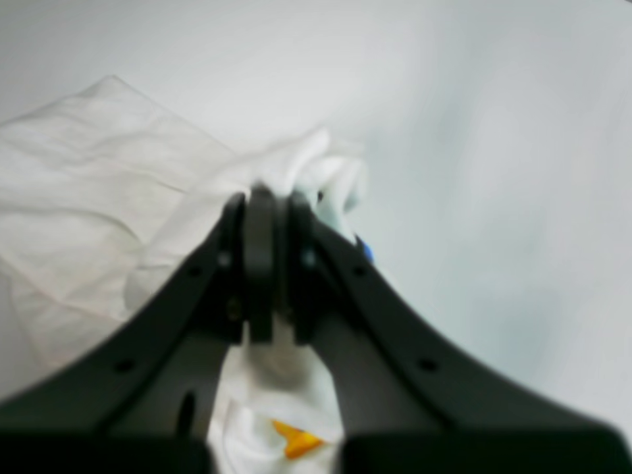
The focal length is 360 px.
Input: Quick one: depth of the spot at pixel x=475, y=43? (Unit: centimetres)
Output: approx. 35.9 cm
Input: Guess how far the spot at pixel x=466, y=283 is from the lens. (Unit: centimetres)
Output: approx. 29.4 cm
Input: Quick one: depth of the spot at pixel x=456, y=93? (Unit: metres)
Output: approx. 0.344 m
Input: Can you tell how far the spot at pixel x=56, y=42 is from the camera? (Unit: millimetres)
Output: approx. 388 mm
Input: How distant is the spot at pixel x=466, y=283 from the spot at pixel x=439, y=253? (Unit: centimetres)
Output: approx. 3.0 cm
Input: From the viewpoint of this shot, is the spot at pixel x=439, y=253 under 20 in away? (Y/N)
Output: Y
